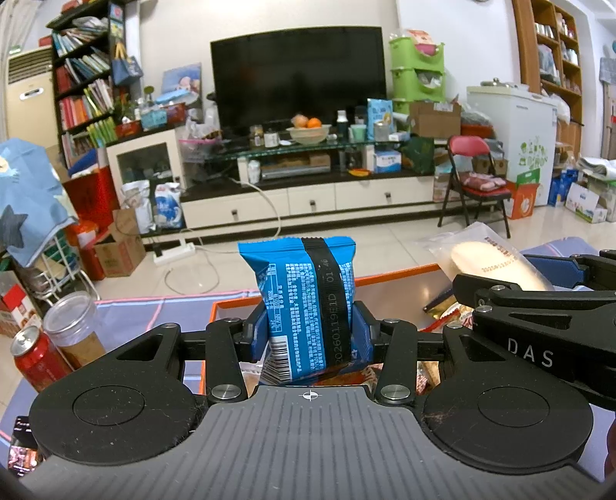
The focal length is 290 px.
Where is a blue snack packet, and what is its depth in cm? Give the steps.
Location: (304, 276)
Edges: (295, 238), (310, 374)
Size in the image = sqrt((310 - 295)^2 + (374 - 238)^2) = 137 px
True size: about 7.1 cm
Distance = focal length * true size / size in the image = 290 * 7.1 / 137 = 15.0 cm
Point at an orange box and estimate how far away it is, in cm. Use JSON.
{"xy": [520, 205], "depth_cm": 147.2}
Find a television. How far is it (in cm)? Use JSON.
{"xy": [270, 77], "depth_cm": 144.4}
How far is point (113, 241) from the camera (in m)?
1.235
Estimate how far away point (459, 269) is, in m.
0.164
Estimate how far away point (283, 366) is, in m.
0.129
